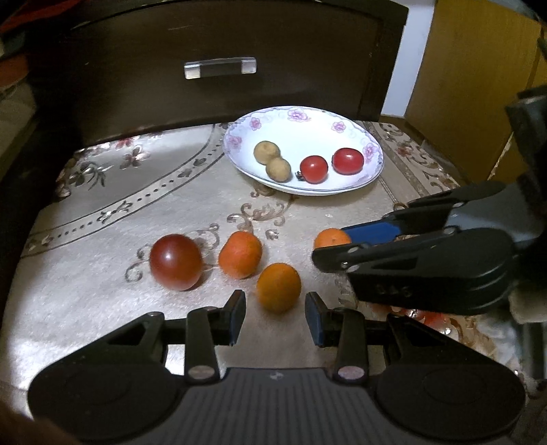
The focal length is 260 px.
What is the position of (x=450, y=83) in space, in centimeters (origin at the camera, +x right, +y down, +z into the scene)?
(56.7, -49.5, 56.1)

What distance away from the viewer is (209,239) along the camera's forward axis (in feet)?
0.70

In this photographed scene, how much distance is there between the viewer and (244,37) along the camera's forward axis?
243 mm

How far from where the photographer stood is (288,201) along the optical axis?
0.25 metres

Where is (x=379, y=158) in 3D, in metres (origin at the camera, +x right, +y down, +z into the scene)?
(0.115, -0.086, 0.254)

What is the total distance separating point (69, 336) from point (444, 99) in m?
1.01

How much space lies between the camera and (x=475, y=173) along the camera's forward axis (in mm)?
571

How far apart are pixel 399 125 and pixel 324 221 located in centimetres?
85.2

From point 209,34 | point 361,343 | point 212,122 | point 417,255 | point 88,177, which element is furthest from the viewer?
point 212,122

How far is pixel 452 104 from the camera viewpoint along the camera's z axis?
58.4 cm

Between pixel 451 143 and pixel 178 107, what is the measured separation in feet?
2.60

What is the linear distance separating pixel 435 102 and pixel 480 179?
313 millimetres

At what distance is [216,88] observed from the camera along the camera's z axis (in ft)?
0.96

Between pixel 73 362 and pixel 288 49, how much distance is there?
1.200 feet

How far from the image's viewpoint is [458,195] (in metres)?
0.14

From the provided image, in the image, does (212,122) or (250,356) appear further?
(212,122)

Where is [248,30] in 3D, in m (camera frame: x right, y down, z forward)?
(-0.033, -0.255, 0.236)

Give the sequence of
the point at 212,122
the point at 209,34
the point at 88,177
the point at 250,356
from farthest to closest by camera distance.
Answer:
the point at 212,122
the point at 88,177
the point at 209,34
the point at 250,356

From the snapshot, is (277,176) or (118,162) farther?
(118,162)

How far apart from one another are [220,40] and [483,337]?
16.81 inches

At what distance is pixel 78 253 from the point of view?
18.9 cm

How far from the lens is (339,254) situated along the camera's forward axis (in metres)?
0.16

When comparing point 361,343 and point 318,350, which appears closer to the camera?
point 361,343
